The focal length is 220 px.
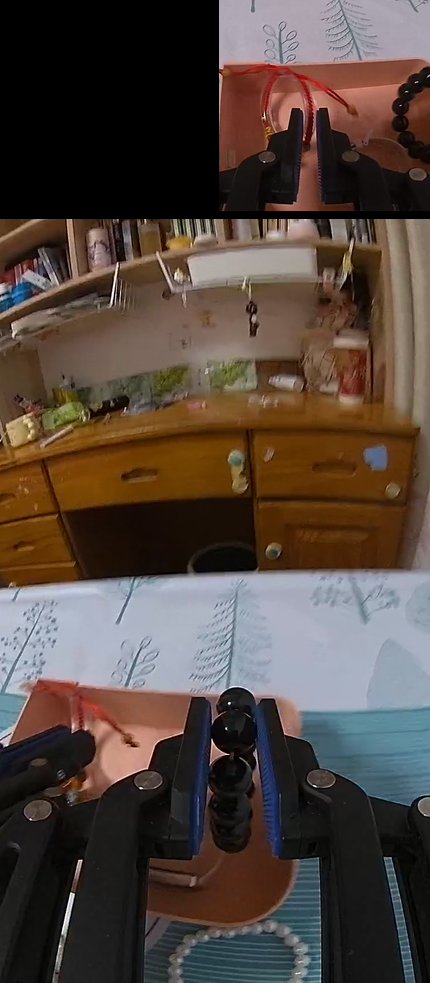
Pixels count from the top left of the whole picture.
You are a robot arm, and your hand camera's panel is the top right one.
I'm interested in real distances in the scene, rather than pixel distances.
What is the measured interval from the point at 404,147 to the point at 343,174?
121 millimetres

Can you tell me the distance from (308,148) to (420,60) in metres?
0.12

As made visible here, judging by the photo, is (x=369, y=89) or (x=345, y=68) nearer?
(x=345, y=68)

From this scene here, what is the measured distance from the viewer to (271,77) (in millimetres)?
168

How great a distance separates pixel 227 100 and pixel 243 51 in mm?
79

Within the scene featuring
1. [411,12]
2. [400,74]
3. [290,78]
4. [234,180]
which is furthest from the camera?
[411,12]

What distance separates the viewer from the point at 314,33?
0.23m

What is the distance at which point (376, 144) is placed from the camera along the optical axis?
18.5 centimetres

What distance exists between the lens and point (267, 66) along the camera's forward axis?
0.15 meters

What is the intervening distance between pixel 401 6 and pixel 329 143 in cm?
26.3

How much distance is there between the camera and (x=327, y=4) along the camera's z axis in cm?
25.2

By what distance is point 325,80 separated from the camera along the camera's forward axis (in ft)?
0.60

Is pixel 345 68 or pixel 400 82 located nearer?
pixel 345 68

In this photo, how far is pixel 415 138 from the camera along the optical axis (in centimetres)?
19.6

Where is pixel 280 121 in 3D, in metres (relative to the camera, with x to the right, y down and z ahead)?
(-0.037, 0.015, 0.184)

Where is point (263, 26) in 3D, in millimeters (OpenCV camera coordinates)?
(-68, -87, 224)

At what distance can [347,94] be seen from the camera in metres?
0.20

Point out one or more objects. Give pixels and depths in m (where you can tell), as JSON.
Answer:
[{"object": "red cord bracelet", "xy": [309, 109]}, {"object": "pink tray", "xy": [387, 73], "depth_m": 0.191}]
